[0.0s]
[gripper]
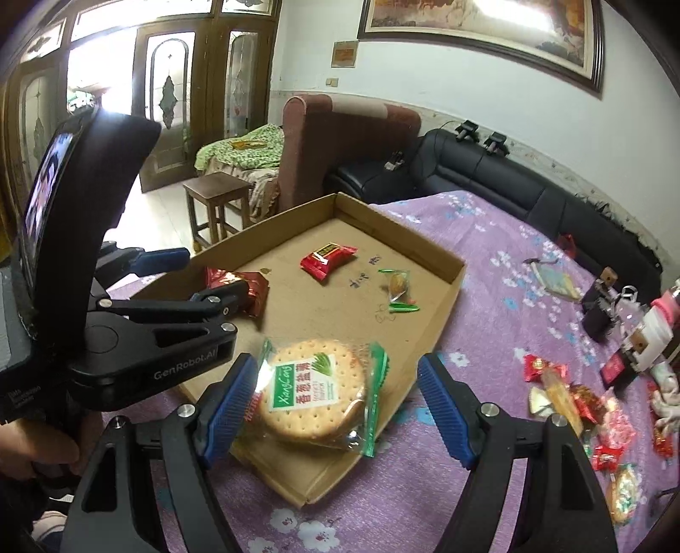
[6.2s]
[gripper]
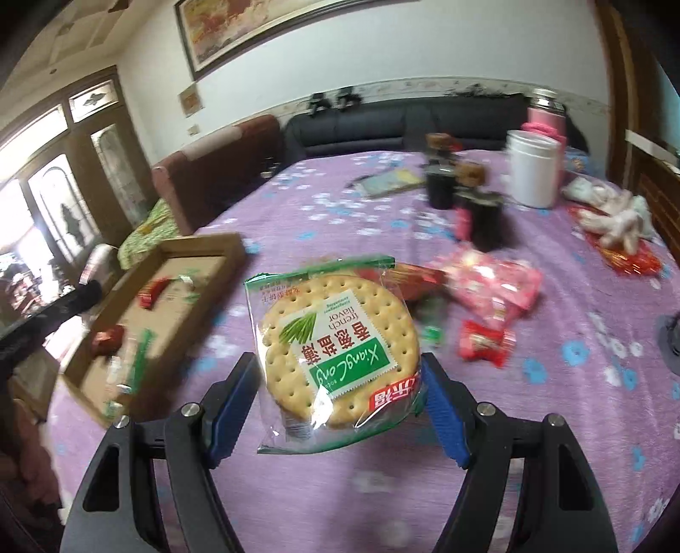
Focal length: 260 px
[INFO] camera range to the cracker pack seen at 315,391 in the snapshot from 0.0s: 15.1 centimeters.
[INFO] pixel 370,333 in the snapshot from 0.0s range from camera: 23.4 centimeters.
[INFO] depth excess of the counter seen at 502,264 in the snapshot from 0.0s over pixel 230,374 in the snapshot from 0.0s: 28.7 centimeters.
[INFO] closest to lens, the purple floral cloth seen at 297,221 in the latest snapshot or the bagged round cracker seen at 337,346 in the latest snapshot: The bagged round cracker.
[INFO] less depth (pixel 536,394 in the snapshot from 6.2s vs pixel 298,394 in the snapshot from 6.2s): Pixel 298,394 in the snapshot from 6.2s.
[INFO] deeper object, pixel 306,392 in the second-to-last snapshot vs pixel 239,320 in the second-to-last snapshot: Pixel 239,320 in the second-to-last snapshot.
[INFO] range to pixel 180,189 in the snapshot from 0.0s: 219.2 centimeters.
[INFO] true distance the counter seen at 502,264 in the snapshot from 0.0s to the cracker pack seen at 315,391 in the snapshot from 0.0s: 38.7 centimeters.
